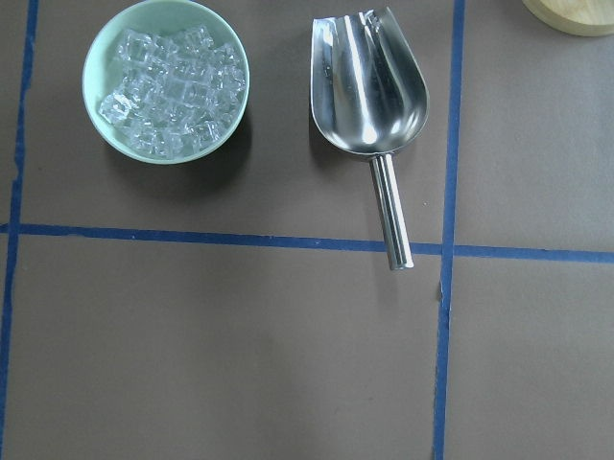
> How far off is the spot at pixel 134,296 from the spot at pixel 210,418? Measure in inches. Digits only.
5.1
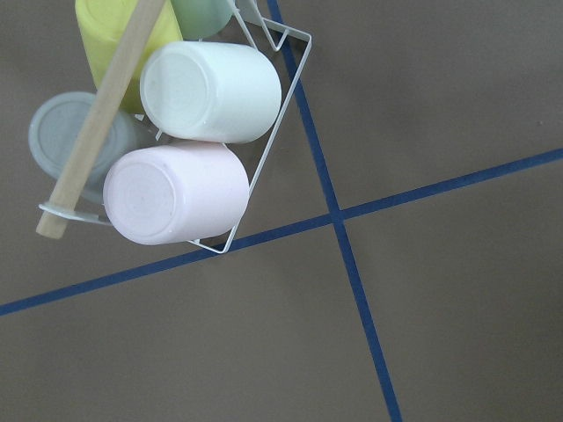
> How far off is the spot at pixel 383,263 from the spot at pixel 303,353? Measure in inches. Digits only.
4.4
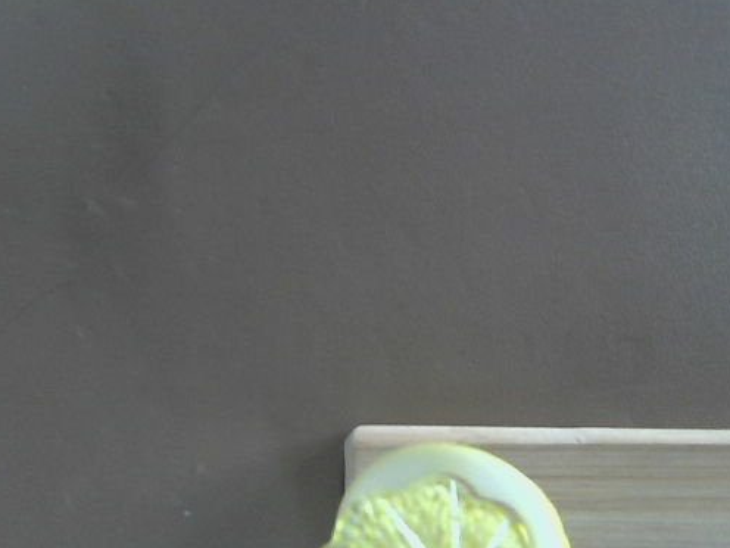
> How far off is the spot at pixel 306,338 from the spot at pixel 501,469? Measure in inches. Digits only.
3.2
